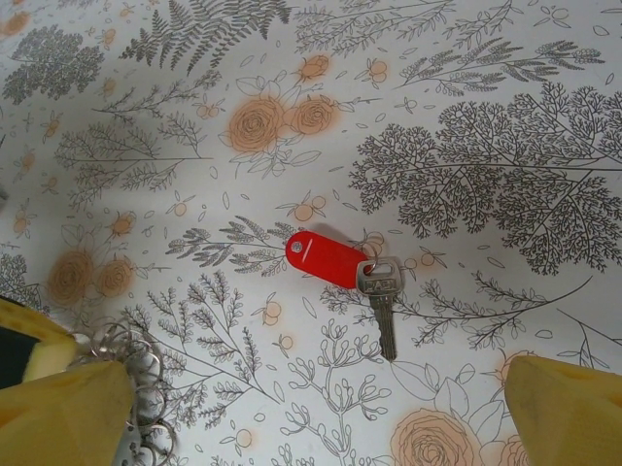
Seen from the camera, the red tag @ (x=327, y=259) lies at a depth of 209 mm.
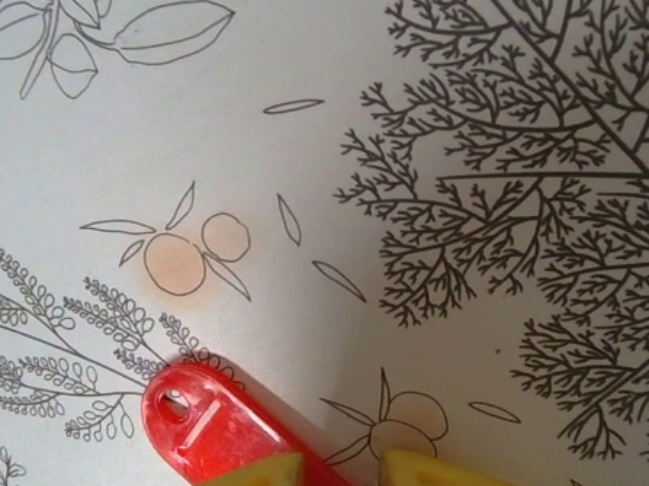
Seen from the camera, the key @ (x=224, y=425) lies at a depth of 98 mm.
